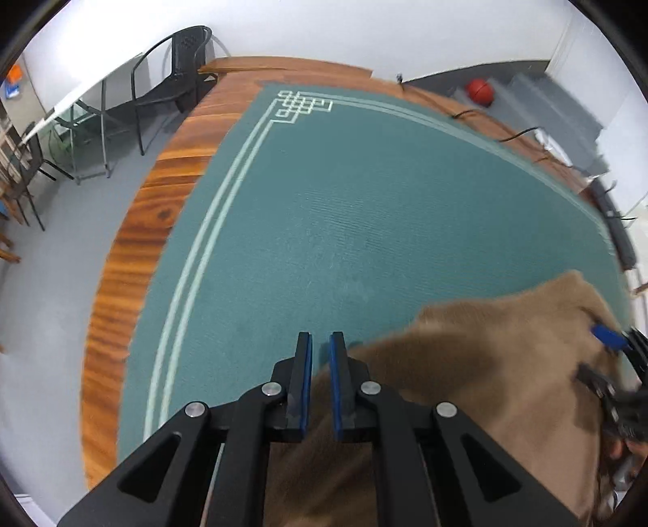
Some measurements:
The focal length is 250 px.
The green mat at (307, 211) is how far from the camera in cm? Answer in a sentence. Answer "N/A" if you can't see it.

Relative to the camera, the green mat at (307, 211) sits at a depth of 19.6 cm.

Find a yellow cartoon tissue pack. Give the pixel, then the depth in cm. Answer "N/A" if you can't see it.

N/A

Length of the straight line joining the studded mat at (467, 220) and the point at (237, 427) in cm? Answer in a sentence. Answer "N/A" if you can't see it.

N/A

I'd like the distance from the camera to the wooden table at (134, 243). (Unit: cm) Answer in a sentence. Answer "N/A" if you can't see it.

The image puts the wooden table at (134, 243) at a depth of 17.7 cm.

